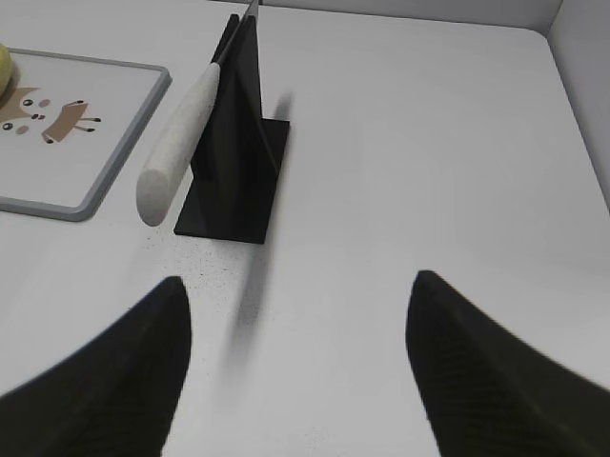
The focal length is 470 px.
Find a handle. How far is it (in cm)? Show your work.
Position in the image: (162, 175)
Edge pixels: (161, 134), (194, 149)
Span in the image = √((194 - 161)² + (149 - 134)²) = 36 px
True span ≈ 2.0 cm
Depth = focal length · true span / span in the image = 470 · 2.0 / 36 = 26.1 cm
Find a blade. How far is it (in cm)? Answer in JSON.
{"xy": [223, 57], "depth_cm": 35.7}
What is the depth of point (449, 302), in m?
0.099
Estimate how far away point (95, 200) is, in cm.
42.4
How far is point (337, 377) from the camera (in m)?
0.331
